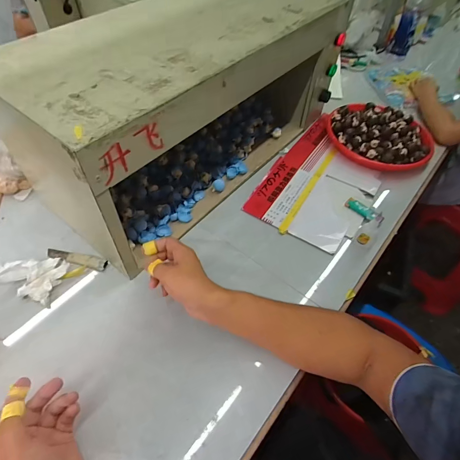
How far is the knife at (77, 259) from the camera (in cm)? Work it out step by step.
Opposite edges: (47, 250), (106, 267)
True span across the line of sight: about 11.2 cm
Span in the image = sqrt((106 - 47)^2 + (267 - 250)^2) = 61 px
Focal length: about 320 px
Distance = focal length * true span / span in the image = 320 * 11.2 / 61 = 58.8 cm
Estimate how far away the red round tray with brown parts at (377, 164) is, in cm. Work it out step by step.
Opposite edges: (325, 120), (432, 155)
True span across the line of sight: about 27.8 cm
Span in the image = sqrt((432 - 325)^2 + (155 - 120)^2) = 113 px
Distance = focal length * true span / span in the image = 320 * 27.8 / 113 = 78.7 cm
